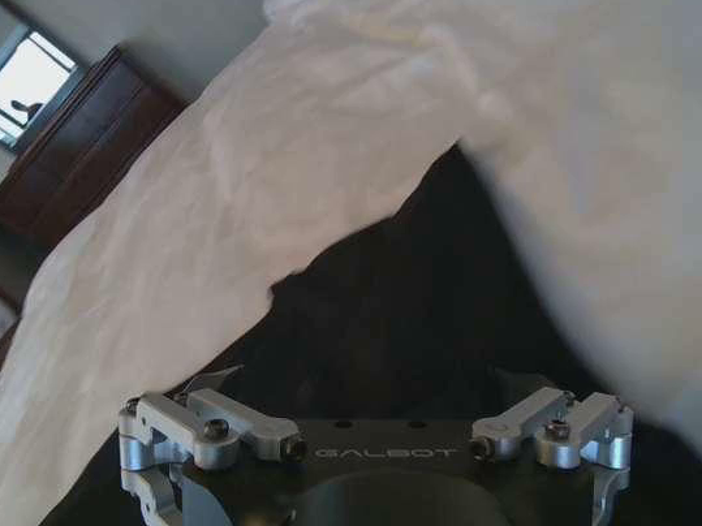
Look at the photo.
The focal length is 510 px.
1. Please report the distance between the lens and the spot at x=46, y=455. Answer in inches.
About 21.1 inches.
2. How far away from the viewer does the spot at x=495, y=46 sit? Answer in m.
I'd estimate 0.415 meters.
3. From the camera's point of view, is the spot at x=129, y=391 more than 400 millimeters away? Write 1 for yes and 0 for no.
1
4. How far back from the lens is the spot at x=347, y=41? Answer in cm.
Depth: 67.9 centimeters.
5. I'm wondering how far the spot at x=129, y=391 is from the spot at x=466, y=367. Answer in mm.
I get 387 millimeters.
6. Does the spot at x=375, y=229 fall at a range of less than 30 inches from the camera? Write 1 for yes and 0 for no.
1
